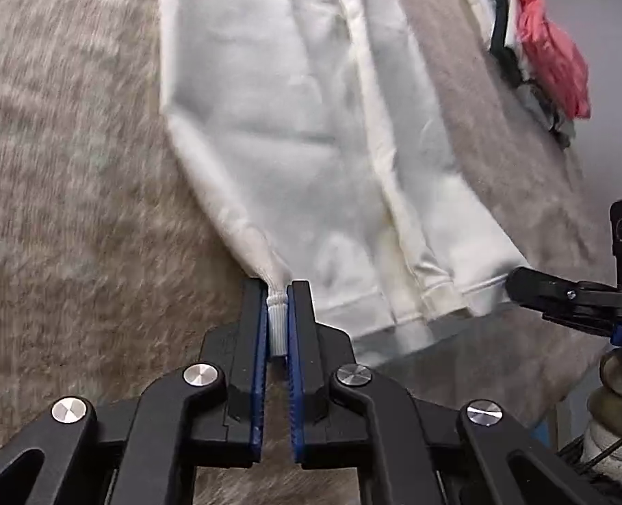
[request] Can you estimate how far pixel <350, 252> is from pixel <469, 344>?
Options: 4 cm | 7 cm | 11 cm | 3 cm
[reply] 11 cm
[request] is the camera less than 90 cm away from pixel <469, 61>
Options: Yes | No
[reply] Yes
[request] In this picture, how far from the camera is pixel <469, 344>?
Options: 58 cm | 37 cm | 92 cm | 23 cm
[reply] 23 cm
[request] depth check: pixel <447, 124> vs pixel <79, 129>, which is farther
Options: pixel <447, 124> | pixel <79, 129>
[reply] pixel <447, 124>
[request] Quick one: depth of pixel <121, 50>?
Options: 14 cm | 7 cm | 26 cm | 4 cm
[reply] 14 cm
[request] Of pixel <176, 68> and pixel <350, 252>, which one is farther from the camera?
Options: pixel <176, 68> | pixel <350, 252>
[reply] pixel <350, 252>
[request] Estimate how far pixel <79, 129> lies from pixel <447, 124> in the physical scene.
Options: 13 cm | 46 cm | 7 cm | 25 cm
[reply] 25 cm
